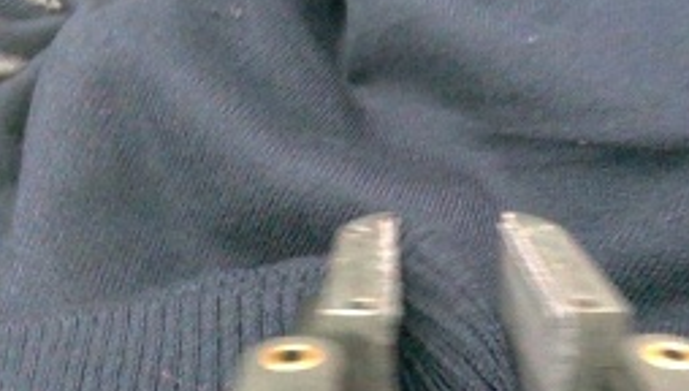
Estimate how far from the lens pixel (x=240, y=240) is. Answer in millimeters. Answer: 148 mm
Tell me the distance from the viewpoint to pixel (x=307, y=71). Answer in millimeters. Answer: 181 mm
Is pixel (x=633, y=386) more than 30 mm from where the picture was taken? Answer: yes
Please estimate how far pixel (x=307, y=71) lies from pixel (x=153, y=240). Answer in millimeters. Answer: 67 mm
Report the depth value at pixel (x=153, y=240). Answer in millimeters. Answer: 155 mm
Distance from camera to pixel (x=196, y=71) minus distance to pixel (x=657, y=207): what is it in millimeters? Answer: 62 mm
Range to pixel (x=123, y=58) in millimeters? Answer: 177 mm
